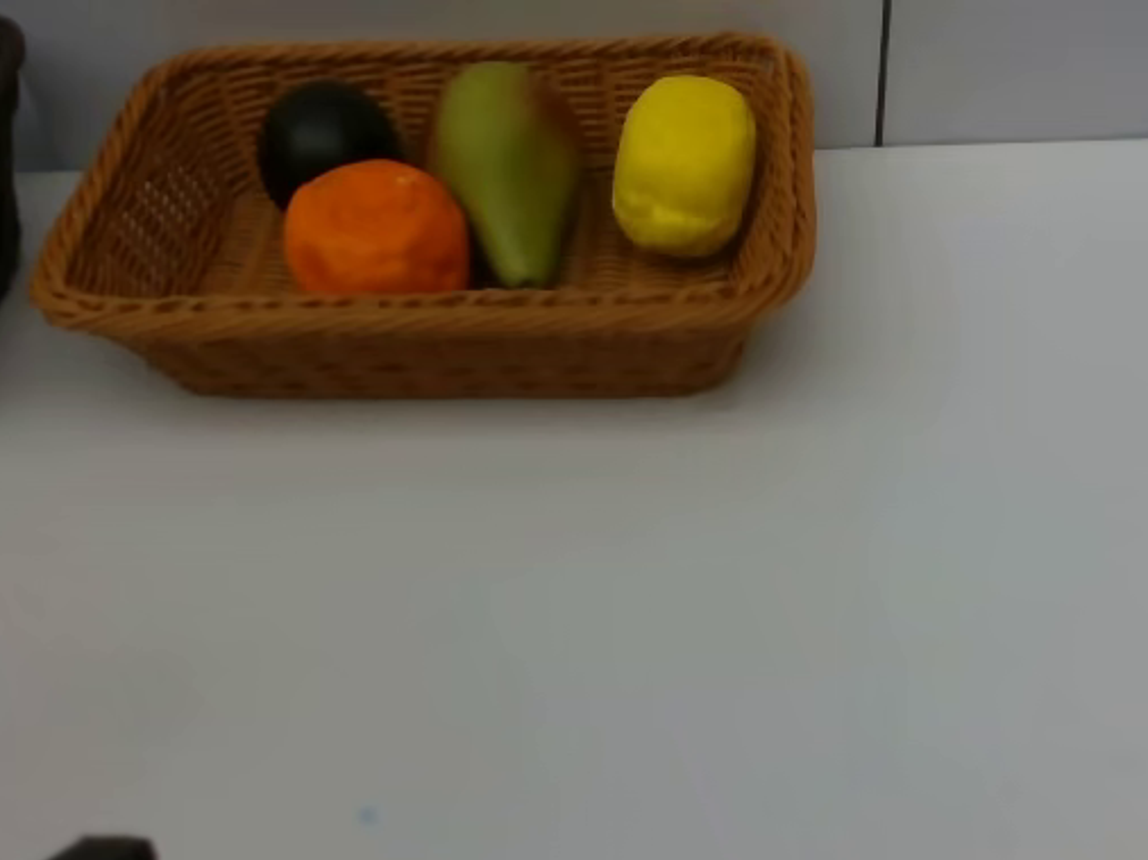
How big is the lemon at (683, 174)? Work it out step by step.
Real size ≈ 7.6 cm
Edges: (670, 255), (700, 78)
Size in pixels = sqrt((700 - 670)^2 + (255 - 78)^2) = 180 px
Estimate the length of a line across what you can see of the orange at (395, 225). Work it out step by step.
Real size ≈ 7.1 cm
Edges: (287, 225), (466, 225)
Size in pixels = 466 - 287 = 179 px
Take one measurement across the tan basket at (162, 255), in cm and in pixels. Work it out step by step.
Real size ≈ 29.2 cm
Edges: (53, 231), (813, 212)
Size in pixels = sqrt((813 - 53)^2 + (231 - 212)^2) = 760 px
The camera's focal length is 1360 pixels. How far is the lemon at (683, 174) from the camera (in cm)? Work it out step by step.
Distance from the camera = focal length * real size / size in pixels = 1360 * 7.6 / 180 = 57.4 cm
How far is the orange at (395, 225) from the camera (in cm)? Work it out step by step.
Distance from the camera = focal length * real size / size in pixels = 1360 * 7.1 / 179 = 53.9 cm
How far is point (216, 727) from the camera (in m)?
0.46
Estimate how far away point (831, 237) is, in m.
0.62
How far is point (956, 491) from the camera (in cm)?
51.2
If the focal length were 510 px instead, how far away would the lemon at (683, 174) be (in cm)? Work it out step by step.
Distance from the camera = focal length * real size / size in pixels = 510 * 7.6 / 180 = 21.5 cm
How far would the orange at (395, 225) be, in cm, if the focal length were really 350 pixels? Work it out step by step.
Distance from the camera = focal length * real size / size in pixels = 350 * 7.1 / 179 = 13.9 cm
